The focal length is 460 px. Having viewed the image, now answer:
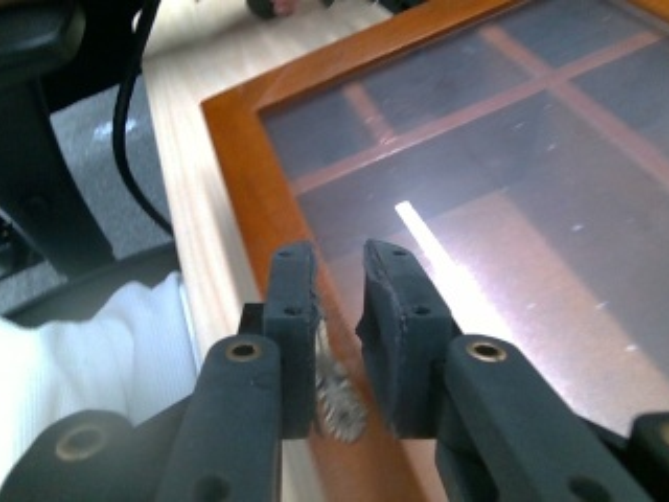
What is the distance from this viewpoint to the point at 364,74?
0.218 meters

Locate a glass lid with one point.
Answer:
(529, 176)

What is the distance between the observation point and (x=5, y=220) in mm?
1284

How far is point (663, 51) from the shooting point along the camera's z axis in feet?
0.665

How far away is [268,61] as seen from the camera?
0.326 meters

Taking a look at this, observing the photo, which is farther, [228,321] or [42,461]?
[228,321]

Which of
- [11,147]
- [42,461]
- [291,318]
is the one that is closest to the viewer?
[42,461]

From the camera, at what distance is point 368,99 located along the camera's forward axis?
0.693 ft

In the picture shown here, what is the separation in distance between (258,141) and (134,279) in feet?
0.911

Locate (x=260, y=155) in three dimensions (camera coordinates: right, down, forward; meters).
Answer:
(-0.032, -0.040, 0.191)

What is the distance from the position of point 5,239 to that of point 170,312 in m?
1.309

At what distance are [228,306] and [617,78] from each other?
197 mm

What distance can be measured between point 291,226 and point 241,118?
6.9cm

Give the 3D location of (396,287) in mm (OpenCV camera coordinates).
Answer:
(11, 7, 87)

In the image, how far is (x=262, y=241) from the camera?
16.8cm

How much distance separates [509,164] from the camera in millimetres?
191

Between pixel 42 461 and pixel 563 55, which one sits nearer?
pixel 42 461

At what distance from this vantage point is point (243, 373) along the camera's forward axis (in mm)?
64
